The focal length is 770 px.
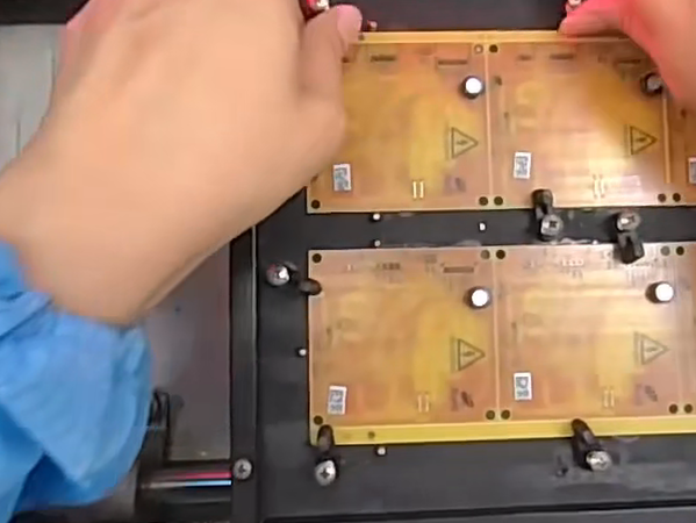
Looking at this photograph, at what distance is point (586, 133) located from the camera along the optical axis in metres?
0.298

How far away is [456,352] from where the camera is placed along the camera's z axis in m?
0.298

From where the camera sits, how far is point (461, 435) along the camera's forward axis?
0.296 metres

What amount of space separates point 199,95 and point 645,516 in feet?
0.737

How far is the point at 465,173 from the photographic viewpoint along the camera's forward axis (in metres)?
0.300

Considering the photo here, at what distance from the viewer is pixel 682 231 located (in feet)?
0.967

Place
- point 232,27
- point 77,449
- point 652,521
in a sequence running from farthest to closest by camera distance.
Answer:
point 652,521 → point 232,27 → point 77,449

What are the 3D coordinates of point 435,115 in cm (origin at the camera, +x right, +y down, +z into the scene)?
(3.5, -5.8, 30.1)

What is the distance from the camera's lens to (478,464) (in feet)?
0.967

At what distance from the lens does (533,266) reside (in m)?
0.297

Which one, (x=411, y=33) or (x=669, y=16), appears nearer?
(x=669, y=16)

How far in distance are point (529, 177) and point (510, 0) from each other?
73 mm

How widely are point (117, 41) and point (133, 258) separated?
0.063 meters

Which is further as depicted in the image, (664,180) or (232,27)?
(664,180)

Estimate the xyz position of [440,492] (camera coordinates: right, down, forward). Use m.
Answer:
(0.035, 0.087, 0.294)

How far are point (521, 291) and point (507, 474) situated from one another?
2.75 inches

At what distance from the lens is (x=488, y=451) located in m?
0.295

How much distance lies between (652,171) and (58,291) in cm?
21.9

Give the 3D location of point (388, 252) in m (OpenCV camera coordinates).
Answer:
(0.016, -0.003, 0.300)

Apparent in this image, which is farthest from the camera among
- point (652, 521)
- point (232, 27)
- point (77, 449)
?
point (652, 521)

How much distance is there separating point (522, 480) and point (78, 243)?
0.604 feet

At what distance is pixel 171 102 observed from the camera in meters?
0.212
